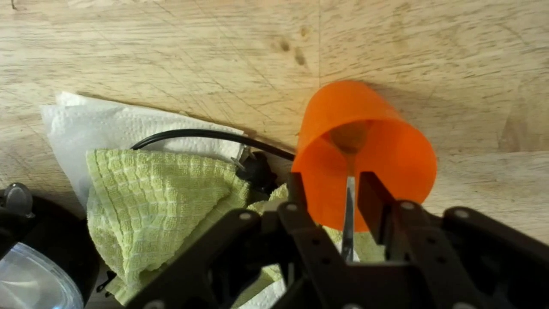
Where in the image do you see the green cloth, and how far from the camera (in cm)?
163,206, 23 centimeters
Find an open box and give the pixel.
This photo doesn't show any open box.
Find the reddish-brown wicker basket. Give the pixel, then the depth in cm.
I don't see any reddish-brown wicker basket in this image.
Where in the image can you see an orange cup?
356,101
